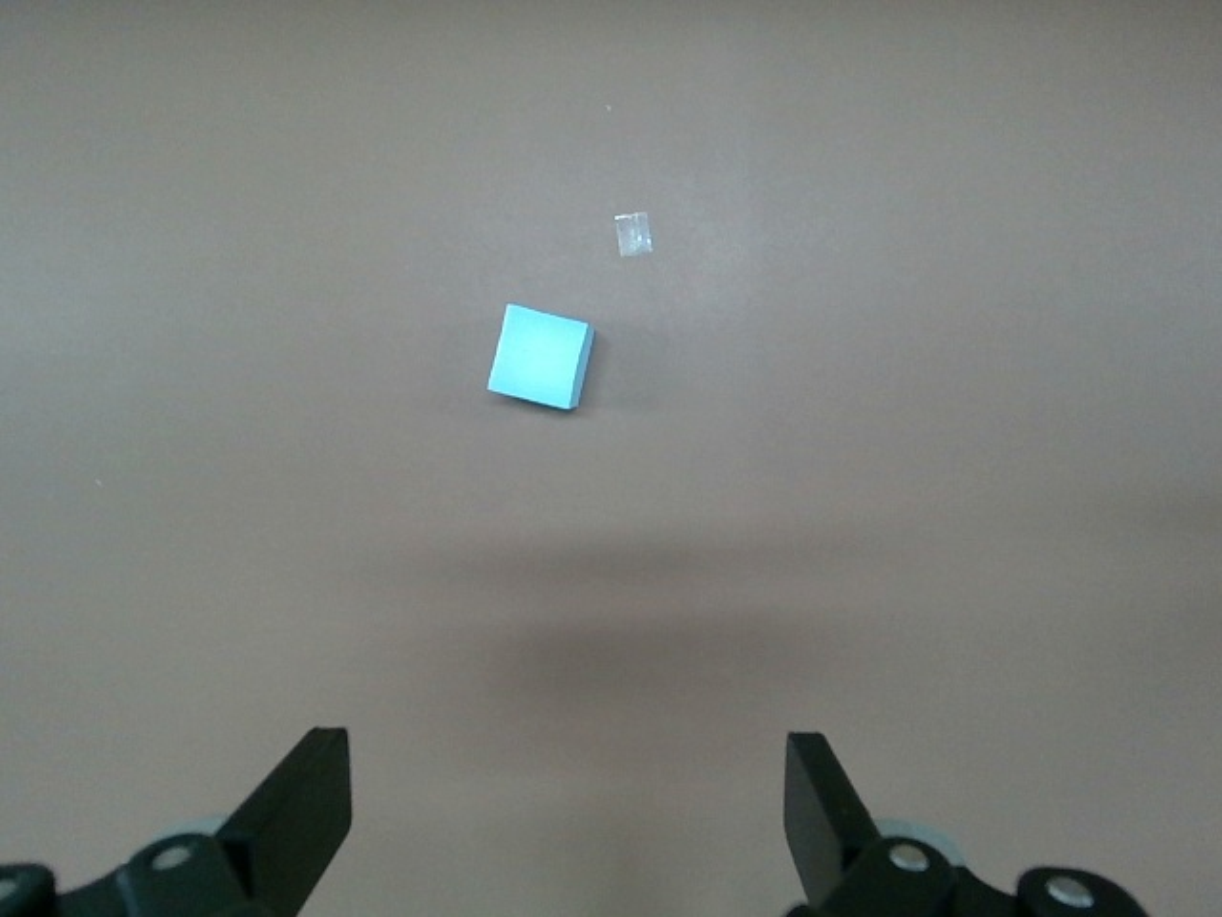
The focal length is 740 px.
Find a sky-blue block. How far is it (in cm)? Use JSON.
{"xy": [541, 358], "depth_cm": 52.0}
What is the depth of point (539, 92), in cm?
53.9
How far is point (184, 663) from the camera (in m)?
0.615
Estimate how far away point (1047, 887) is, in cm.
9.7
